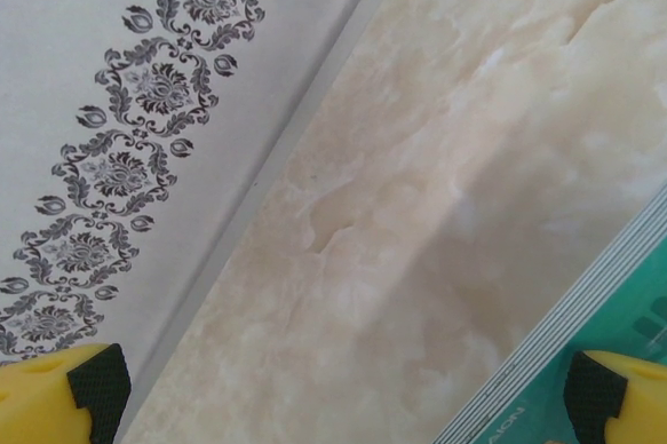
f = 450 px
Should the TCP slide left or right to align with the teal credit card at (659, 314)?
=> right
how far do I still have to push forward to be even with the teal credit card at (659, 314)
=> roughly 0.8 centimeters
